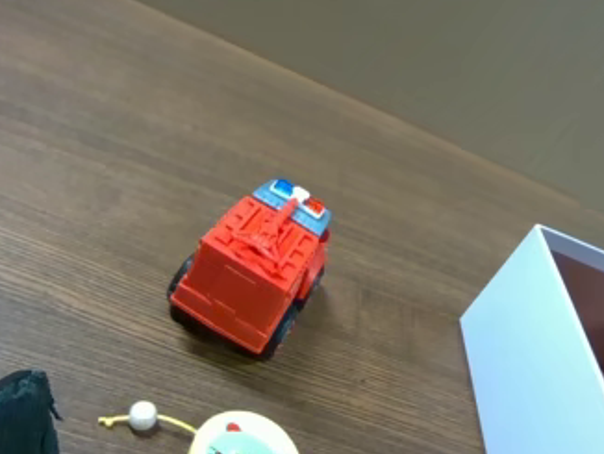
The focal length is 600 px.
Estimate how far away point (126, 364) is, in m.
0.277
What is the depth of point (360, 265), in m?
0.412
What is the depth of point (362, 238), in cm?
43.9
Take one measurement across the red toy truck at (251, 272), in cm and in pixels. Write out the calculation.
Actual size ≈ 8.4 cm
Edge pixels: (213, 331), (306, 191)
Apparent size = √((306 - 213)² + (331 - 191)²) = 168 px
